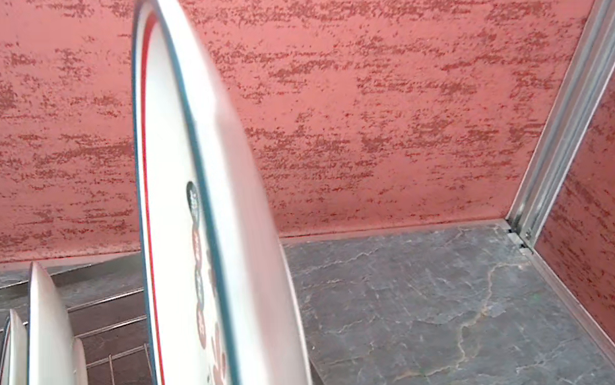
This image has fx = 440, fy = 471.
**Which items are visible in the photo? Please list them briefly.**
Plates, a metal rack, a wall and a countertop.

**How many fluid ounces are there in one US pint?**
There are 16 US fluid ounces in one US pint.

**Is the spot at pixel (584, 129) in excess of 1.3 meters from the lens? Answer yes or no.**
No

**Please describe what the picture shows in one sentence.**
The picture shows a white plate with a red and blue rim held upright in the foreground, with other dishes in a rack at the lower left, a grey marbled surface and a reddish patterned wall behind.

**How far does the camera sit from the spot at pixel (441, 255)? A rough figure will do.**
About 0.56 meters

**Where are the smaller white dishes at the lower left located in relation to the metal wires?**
The smaller white dishes are standing in the wire rack.

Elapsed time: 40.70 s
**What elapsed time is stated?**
The stated elapsed time is 40.70 s.

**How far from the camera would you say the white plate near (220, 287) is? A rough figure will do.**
About 0.06 meters

